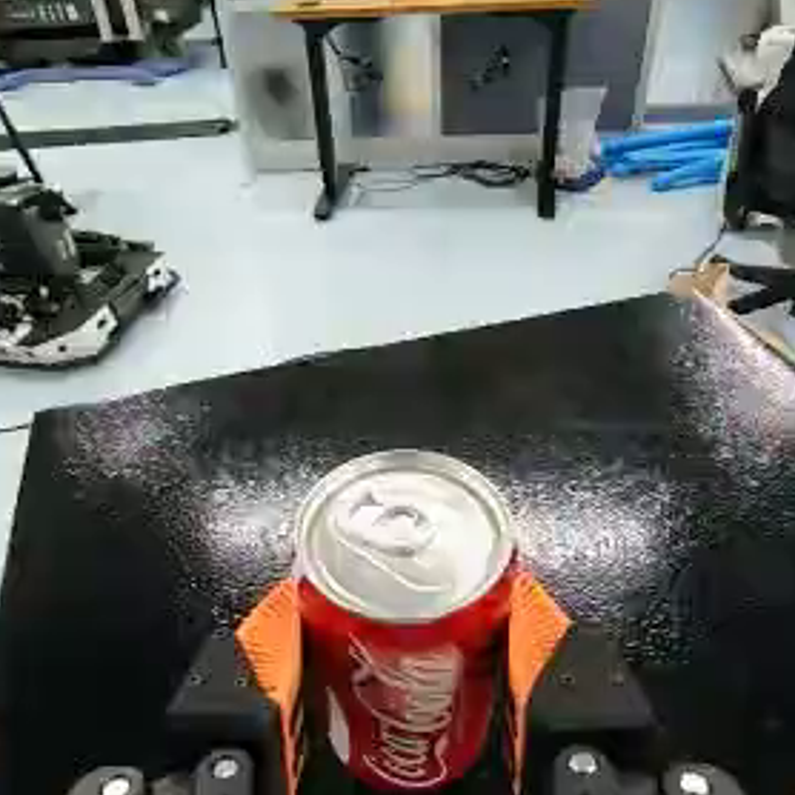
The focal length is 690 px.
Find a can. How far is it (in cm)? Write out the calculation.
Pixel: (407, 544)
Opposite edges: (304, 620), (504, 620)
Apparent size = 504 − 304 = 200 px
True size ≈ 4.8 cm
Depth = focal length × true size / apparent size = 690 × 4.8 / 200 = 16.6 cm
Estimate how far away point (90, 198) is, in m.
3.022
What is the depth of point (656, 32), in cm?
263.4
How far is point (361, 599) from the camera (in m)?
0.154
